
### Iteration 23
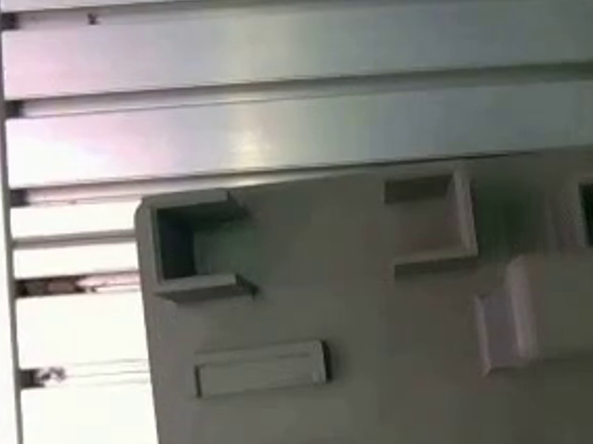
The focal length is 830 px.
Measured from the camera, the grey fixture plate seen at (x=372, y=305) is 0.350 m away.

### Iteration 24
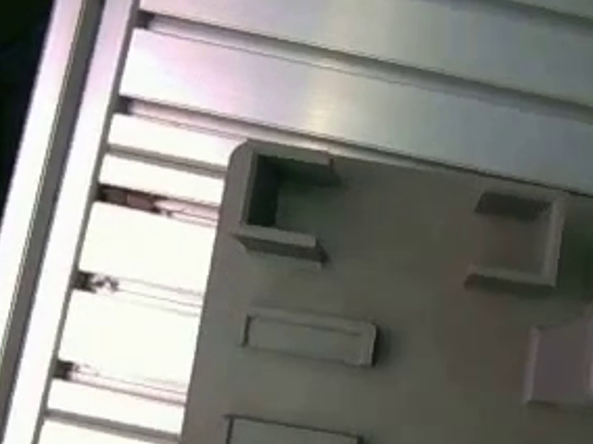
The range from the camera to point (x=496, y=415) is 0.336 m.
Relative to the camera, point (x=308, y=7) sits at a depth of 0.385 m.
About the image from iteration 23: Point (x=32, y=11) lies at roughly 0.400 m from the camera.
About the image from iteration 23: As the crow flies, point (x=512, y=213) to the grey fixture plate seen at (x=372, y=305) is 0.072 m.
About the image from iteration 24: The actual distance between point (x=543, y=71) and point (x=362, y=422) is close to 0.174 m.
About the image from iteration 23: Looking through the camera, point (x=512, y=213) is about 0.351 m away.
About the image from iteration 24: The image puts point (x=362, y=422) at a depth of 0.341 m.
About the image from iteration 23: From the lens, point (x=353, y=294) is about 0.352 m away.
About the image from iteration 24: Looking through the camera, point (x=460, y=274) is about 0.349 m away.
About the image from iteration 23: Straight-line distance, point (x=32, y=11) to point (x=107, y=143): 0.070 m.
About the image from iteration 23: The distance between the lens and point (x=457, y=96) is 0.370 m.
